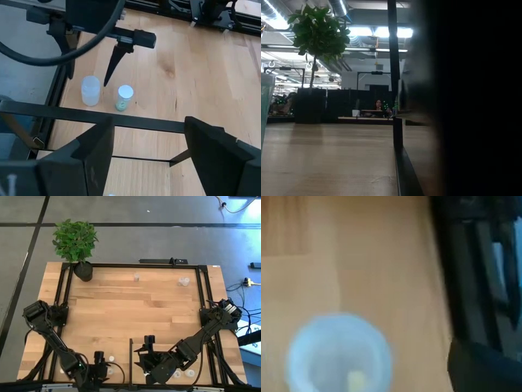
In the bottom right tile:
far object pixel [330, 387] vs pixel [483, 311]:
pixel [483, 311]
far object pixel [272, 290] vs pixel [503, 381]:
pixel [272, 290]
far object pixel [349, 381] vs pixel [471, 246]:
pixel [471, 246]
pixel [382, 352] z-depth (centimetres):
11.5
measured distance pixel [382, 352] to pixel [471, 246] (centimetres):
10.4
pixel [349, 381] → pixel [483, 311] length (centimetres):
9.8
